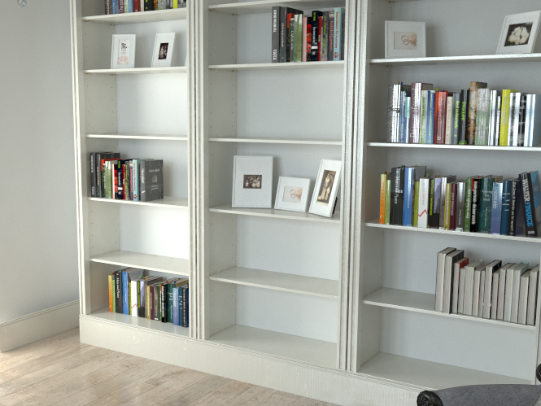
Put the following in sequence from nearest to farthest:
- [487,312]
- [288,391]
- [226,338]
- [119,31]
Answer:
[487,312] → [288,391] → [226,338] → [119,31]

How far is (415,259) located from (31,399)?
2.22 m

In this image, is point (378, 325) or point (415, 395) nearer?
point (415, 395)

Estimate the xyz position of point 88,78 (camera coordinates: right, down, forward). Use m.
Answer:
(-1.18, -0.81, 4.65)

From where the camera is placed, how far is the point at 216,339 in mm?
4266

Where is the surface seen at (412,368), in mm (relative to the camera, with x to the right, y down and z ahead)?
(751, 879, 3846)

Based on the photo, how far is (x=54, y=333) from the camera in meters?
4.95

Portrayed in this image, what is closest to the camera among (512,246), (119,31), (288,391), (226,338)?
(512,246)

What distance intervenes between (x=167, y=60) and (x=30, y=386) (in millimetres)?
2109

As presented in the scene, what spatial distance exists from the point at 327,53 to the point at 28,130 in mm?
2179

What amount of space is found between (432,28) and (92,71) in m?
2.10

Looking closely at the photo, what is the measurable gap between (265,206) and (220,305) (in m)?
0.71

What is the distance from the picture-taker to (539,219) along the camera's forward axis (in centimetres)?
339

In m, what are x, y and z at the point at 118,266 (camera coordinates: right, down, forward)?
(-1.07, 0.45, 5.02)

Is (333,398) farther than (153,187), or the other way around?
(153,187)

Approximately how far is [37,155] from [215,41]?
5.07 ft

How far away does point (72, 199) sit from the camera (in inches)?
202

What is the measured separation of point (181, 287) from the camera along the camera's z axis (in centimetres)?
450

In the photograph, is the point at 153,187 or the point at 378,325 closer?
the point at 378,325

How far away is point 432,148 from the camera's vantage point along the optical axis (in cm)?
384

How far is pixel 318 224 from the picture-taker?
4.22 meters

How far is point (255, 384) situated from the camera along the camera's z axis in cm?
409

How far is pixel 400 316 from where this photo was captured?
402cm
